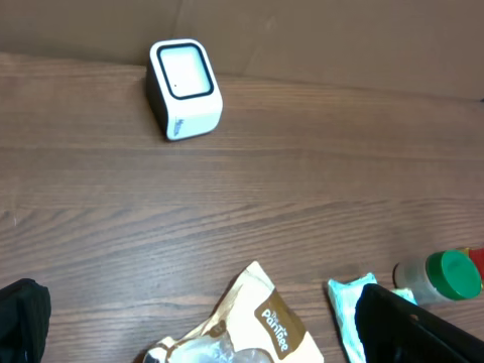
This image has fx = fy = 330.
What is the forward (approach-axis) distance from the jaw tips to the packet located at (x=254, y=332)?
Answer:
~0.195 m.
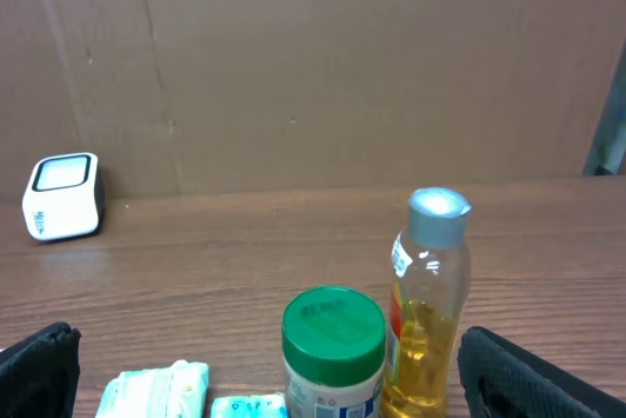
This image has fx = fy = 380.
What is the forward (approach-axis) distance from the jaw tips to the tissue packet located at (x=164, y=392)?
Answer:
~0.109 m.
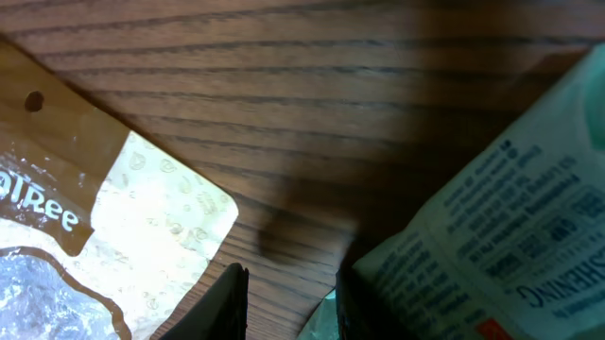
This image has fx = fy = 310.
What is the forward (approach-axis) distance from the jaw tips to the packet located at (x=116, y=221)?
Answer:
~0.022 m.
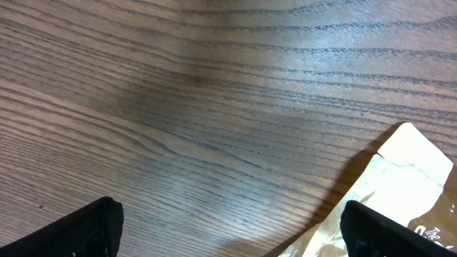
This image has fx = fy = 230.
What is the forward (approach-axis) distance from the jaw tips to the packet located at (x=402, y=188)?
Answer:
~0.051 m.
